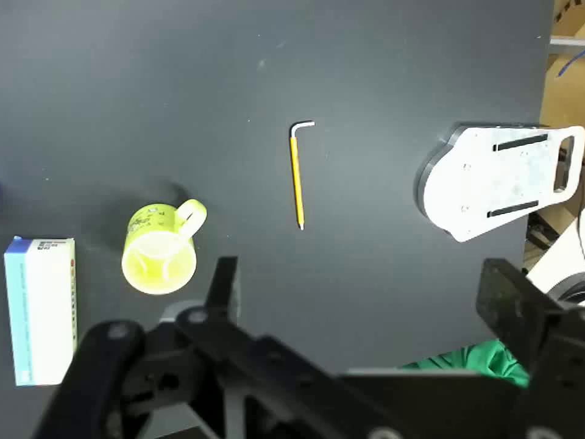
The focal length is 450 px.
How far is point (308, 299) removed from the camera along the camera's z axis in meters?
0.733

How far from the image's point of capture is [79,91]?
522 millimetres

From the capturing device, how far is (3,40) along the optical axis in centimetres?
48.2

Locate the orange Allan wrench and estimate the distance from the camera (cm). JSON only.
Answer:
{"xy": [297, 176], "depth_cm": 64.0}

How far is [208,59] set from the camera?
549mm

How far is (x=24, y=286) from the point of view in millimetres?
552

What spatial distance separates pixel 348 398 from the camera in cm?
7.8

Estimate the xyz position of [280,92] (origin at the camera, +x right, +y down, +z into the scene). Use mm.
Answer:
(-17, -167, 589)

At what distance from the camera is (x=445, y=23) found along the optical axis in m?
0.616

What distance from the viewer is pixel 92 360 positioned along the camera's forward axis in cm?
9.6

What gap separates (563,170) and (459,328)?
0.334m

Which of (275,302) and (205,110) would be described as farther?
(275,302)

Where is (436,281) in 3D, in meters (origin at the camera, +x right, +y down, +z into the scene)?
(0.251, 0.109, 0.793)

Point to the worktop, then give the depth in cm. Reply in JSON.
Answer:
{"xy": [373, 74], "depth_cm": 61.5}

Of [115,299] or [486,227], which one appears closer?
[115,299]

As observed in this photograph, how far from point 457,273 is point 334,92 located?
0.404 meters

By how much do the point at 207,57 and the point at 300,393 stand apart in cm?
53.1

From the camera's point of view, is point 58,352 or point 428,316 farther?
point 428,316

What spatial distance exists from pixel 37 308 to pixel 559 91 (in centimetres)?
132.0

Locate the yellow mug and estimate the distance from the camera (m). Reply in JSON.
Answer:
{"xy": [159, 252], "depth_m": 0.602}
